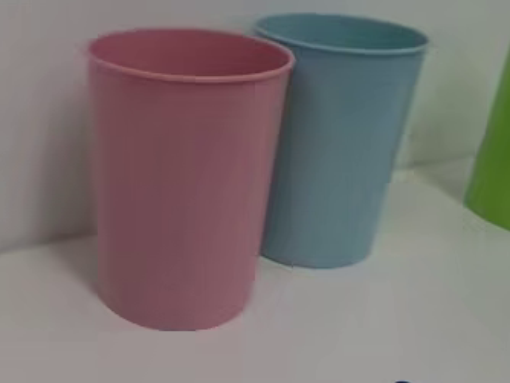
The tall pink plastic round bin seen at (182, 150): how wide? Reply in plain English.
The tall pink plastic round bin seen at (182, 150): about 14.3 cm.

Depth to the light blue bin seen at (347, 99), please. Tell me briefly.
Estimated at 51.2 cm.

wondering how long the tall pink plastic round bin seen at (182, 150) is
Tell me briefly.
26.5 cm, roughly.

